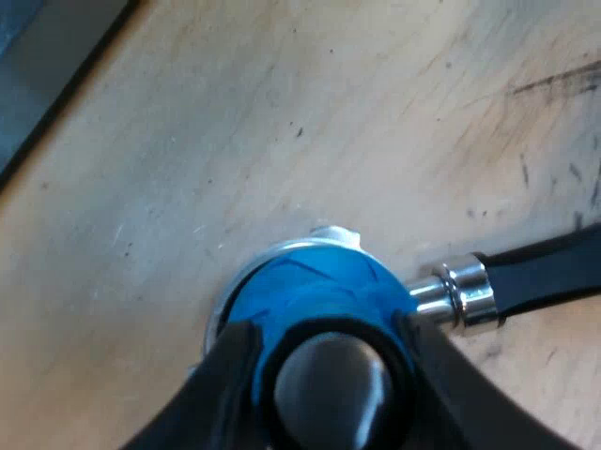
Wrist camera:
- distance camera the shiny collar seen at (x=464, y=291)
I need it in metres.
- Around 0.177 m.
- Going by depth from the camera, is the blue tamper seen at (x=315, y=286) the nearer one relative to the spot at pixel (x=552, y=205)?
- yes
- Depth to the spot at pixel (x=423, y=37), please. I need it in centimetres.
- Depth: 21.6 cm.
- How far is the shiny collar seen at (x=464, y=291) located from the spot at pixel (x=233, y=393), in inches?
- Best guess: 4.1 in.
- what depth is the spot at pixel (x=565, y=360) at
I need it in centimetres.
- Roughly 20.3 cm from the viewpoint.
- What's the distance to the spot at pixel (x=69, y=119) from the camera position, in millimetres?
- Approximately 195 mm.
